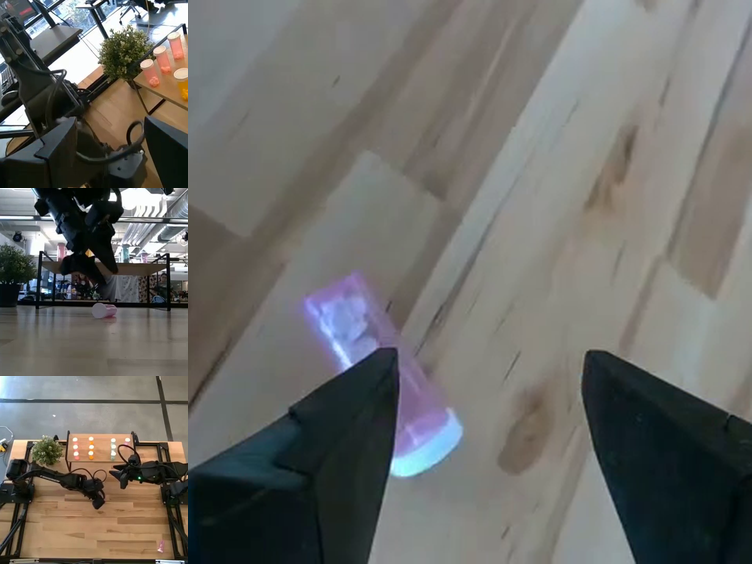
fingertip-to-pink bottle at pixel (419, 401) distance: 6.8 cm
